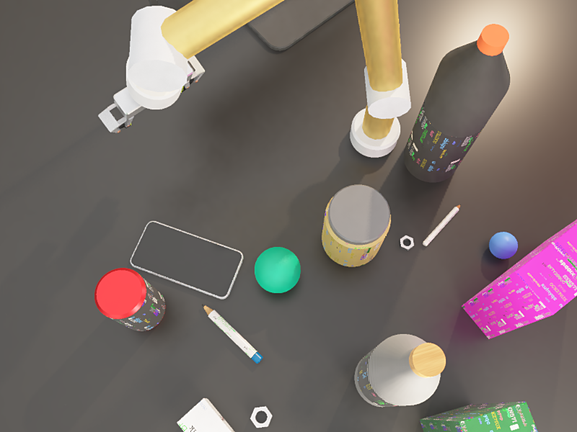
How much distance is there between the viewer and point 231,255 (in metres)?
0.849

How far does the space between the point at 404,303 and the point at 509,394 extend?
0.188 metres

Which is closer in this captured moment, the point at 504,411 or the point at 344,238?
the point at 504,411

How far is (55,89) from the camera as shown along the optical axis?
3.143 ft

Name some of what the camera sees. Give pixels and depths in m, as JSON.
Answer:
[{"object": "bottle", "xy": [399, 371], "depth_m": 0.572}]

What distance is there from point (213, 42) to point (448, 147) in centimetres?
37.0

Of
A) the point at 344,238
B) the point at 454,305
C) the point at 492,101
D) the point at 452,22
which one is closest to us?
the point at 492,101

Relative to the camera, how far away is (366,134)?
882 mm

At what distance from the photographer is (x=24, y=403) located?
0.791 metres

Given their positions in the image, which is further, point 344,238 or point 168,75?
point 344,238

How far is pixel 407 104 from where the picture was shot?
0.763 meters

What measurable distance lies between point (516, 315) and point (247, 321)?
0.367m

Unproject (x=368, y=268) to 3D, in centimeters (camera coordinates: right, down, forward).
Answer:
(12.0, 7.9, 84.9)

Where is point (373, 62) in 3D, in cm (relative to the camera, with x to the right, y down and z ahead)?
(10.4, -18.8, 69.1)

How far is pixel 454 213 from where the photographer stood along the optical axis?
86.8cm

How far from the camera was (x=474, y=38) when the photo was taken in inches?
38.65

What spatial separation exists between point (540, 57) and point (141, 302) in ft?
2.518

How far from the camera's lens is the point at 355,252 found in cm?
76.8
